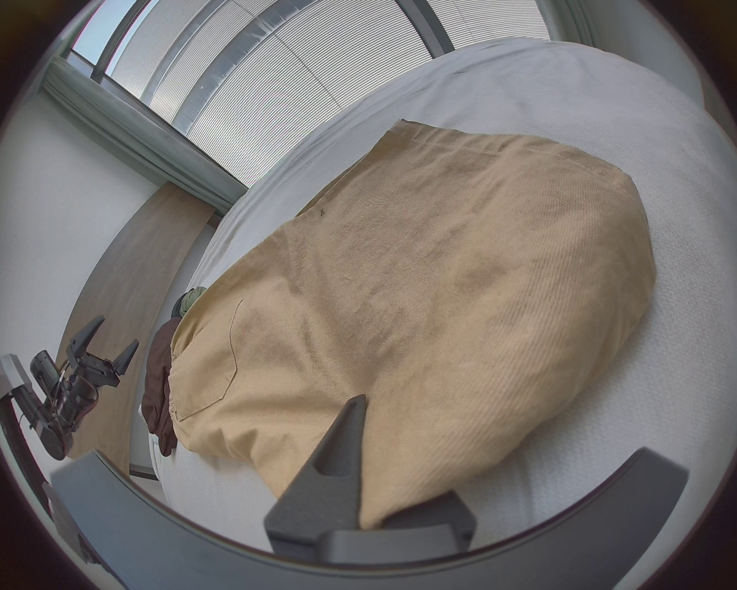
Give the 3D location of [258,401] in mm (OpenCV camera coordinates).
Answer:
(-70, 68, 108)

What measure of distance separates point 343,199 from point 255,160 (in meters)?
1.25

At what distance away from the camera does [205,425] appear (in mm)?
108

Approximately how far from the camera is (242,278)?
0.22 m

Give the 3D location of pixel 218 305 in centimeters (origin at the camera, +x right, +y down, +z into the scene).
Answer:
(-19.4, 1.3, 22.1)

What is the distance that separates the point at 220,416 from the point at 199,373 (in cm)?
7.7

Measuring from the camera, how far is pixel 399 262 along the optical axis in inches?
4.22

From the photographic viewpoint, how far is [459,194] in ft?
0.33

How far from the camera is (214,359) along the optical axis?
152 mm

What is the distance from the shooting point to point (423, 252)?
101 millimetres

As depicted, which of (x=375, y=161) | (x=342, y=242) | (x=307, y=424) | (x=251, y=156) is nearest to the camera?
(x=307, y=424)

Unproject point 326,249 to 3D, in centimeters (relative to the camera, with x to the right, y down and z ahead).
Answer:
(-3.5, -3.8, 16.2)

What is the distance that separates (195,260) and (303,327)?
120.7cm

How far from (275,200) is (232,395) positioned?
0.40 metres

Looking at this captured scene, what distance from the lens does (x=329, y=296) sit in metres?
0.14

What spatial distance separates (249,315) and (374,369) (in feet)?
0.43

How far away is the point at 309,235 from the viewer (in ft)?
0.62

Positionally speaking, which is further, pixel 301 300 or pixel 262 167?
pixel 262 167

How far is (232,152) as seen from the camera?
883 millimetres

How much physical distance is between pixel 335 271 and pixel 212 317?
192 mm

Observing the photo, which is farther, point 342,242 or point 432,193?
point 342,242

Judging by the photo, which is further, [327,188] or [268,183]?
[268,183]

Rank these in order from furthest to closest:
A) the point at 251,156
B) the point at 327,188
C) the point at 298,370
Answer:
the point at 251,156, the point at 327,188, the point at 298,370
